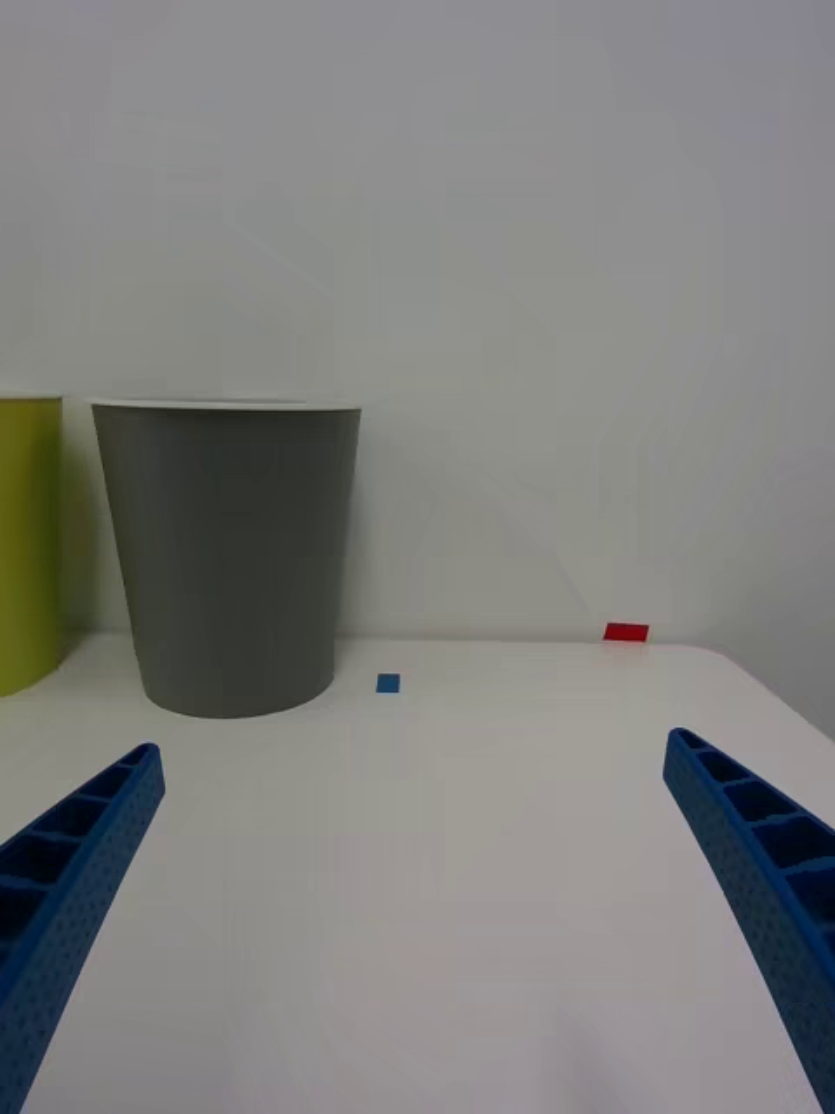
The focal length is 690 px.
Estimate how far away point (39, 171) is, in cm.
55.6
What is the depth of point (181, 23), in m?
0.53
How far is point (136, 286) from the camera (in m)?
0.59
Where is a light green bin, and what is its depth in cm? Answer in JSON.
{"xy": [26, 540], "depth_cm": 51.6}
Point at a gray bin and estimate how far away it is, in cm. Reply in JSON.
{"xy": [230, 557], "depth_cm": 47.1}
